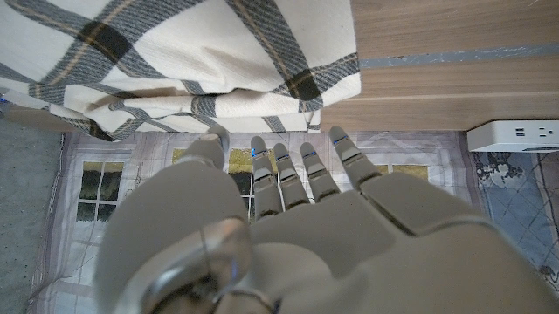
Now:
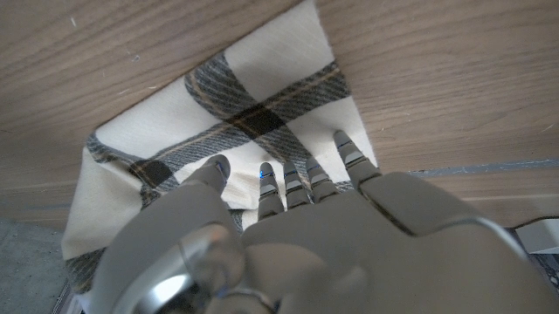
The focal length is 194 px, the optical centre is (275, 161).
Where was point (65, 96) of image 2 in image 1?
out of view
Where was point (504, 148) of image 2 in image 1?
[486, 29]
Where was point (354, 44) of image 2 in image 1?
out of view
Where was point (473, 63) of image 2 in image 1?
out of view
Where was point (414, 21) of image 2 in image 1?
out of view
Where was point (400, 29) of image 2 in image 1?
out of view
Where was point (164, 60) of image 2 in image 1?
out of view
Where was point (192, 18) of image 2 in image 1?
out of view
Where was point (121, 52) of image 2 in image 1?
out of view
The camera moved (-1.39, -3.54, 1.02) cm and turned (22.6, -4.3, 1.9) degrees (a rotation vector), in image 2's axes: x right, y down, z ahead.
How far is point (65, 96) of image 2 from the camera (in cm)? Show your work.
In image 1: out of view, so can't triangulate
Estimated depth ~ 16.6 cm
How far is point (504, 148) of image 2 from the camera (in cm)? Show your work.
In image 1: (486, 29)
Lens distortion: small, but non-square pixels can throw off triangulation
Estimated depth ~ 19.9 cm
